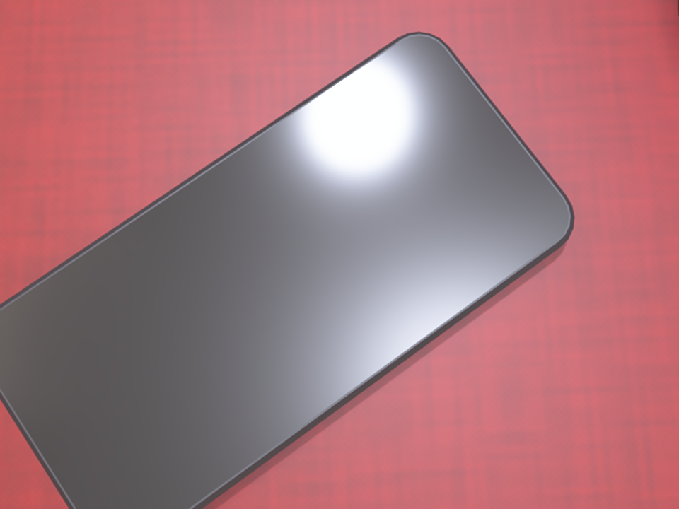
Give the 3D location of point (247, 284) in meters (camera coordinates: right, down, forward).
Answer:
(-0.023, 0.008, 0.196)

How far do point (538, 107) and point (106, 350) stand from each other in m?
0.132

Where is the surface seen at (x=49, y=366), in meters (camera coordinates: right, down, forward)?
(-0.072, 0.028, 0.192)

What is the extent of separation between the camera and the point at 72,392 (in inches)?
7.50

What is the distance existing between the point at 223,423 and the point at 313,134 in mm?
77

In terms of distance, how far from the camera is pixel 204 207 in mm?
199

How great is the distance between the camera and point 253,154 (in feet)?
0.662

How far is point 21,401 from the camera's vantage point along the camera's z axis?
0.624 ft

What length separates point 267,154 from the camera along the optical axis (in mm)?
202

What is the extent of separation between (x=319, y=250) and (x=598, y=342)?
7.7 centimetres

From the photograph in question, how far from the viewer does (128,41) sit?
0.216 meters

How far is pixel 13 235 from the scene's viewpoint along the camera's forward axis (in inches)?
8.10

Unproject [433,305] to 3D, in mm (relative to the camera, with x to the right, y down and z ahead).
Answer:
(24, 13, 195)

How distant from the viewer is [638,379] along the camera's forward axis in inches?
7.90

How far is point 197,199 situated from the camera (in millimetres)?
200

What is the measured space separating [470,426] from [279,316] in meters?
0.057
